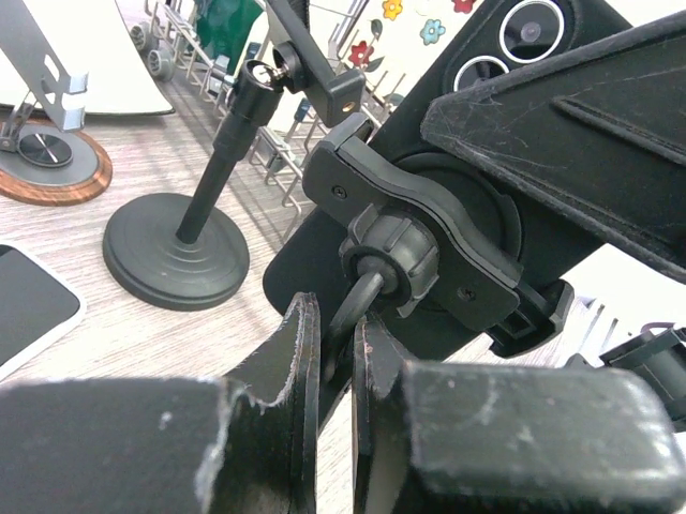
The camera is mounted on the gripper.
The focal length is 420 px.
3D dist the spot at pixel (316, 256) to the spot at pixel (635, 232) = 10.3 cm.
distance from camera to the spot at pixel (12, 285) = 25.3 cm.
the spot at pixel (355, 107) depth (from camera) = 23.9 cm.
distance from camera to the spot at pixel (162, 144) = 41.3 cm.
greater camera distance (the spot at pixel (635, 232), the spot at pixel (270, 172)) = The spot at pixel (270, 172).
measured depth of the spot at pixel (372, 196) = 13.1 cm.
